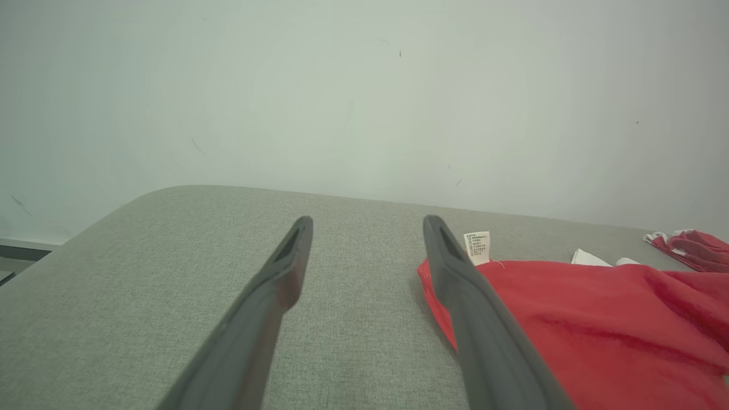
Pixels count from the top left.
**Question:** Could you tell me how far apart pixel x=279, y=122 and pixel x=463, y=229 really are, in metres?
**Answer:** approx 0.420 m

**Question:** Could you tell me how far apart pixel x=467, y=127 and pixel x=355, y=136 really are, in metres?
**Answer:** approx 0.244 m

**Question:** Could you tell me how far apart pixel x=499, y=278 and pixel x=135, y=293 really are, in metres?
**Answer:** approx 0.336 m

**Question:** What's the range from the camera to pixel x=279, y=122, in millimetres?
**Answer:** It's about 568 mm away.

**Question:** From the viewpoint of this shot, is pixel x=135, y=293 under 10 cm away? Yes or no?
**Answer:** No

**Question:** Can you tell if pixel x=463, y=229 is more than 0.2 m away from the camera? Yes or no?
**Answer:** Yes

